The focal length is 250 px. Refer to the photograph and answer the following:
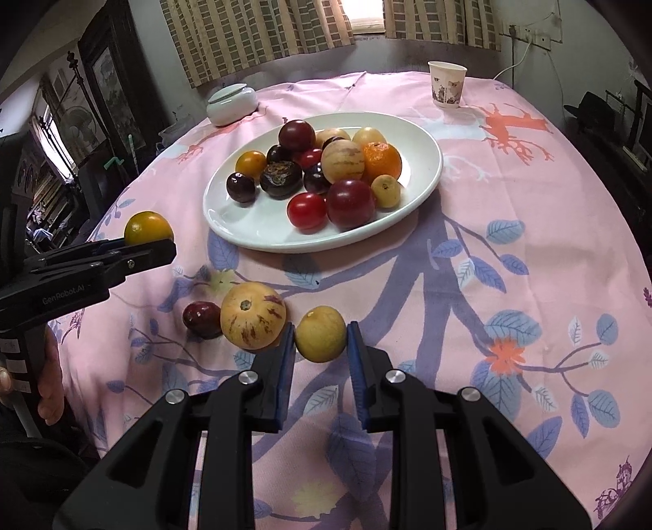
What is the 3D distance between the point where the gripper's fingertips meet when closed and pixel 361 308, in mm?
48

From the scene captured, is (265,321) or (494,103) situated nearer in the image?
(265,321)

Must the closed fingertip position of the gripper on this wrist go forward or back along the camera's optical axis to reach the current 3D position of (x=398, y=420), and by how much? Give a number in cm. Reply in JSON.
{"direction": "back", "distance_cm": 7.2}

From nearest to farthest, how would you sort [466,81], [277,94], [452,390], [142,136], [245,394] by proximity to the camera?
[245,394] < [452,390] < [466,81] < [277,94] < [142,136]

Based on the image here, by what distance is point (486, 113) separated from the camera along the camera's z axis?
30.0cm

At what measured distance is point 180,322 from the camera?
7.51 inches

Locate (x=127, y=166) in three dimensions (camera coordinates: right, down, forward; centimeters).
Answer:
(-145.6, -74.9, 133.7)

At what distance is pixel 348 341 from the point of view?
0.110 metres

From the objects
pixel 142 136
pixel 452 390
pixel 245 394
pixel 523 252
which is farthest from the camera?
pixel 142 136

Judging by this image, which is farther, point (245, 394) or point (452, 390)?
point (452, 390)

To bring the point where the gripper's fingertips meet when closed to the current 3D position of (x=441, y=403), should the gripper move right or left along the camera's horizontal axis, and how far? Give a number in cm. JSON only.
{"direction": "right", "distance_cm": 3.8}

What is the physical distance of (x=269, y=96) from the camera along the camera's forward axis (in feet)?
1.991

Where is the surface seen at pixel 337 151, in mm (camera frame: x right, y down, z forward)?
(12, -95, 193)

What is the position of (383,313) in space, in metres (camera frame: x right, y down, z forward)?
(0.040, 0.031, 0.162)

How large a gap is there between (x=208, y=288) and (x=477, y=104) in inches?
20.82

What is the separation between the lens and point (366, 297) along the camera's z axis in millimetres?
172

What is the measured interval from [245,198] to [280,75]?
1169 mm

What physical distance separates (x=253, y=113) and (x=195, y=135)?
16.6 centimetres

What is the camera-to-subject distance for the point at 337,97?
18.05 inches

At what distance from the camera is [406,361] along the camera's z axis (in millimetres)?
139

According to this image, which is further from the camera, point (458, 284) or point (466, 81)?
point (466, 81)

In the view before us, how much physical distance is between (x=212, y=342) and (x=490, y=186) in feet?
0.956

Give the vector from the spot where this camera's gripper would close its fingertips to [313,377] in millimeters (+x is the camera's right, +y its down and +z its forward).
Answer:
(-7, 33, 17)

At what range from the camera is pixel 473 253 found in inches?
6.60

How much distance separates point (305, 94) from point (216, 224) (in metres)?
0.489

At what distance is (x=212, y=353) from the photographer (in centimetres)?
16.7

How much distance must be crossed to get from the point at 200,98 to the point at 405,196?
62.55 inches
